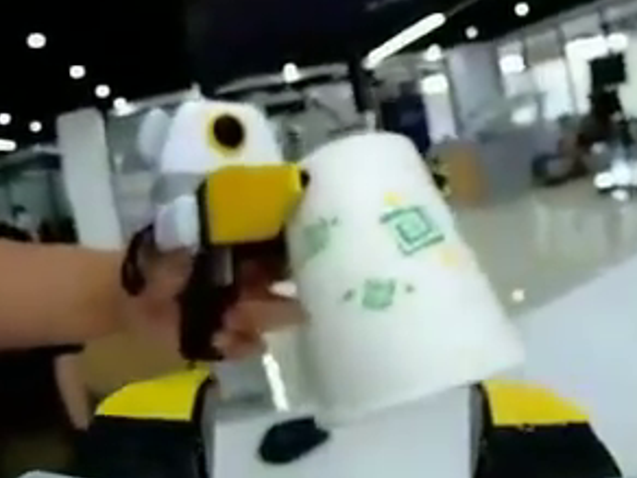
<question>Give me the depth of the surface at x=470, y=169. Tell me briefly.</question>
<answer>5.25m, roughly.</answer>
<question>Could you work out the distance between the surface at x=27, y=46 and the surface at x=295, y=184? Answer in a sentence.</question>
<answer>It comes to 5.07m.</answer>
<question>what is distance of the surface at x=73, y=282 to the camera
Answer in a sentence.</question>
<answer>I'd say 0.31m.</answer>
<question>Tell me the distance between the camera and the surface at x=75, y=147. Answer in a sentence.</question>
<answer>The camera is 5.70m from the surface at x=75, y=147.</answer>
<question>Please report the distance between the lens and the surface at x=561, y=125. Tell me briefly.</question>
<answer>Looks like 5.05m.</answer>
<question>How far back is the surface at x=27, y=46 relative to the surface at x=295, y=184, as seen by the camera? Tell me briefly.</question>
<answer>Looks like 3.63m.</answer>
<question>Give me the range from the camera to the surface at x=404, y=269. Tell me briefly.</question>
<answer>Depth: 0.12m.</answer>
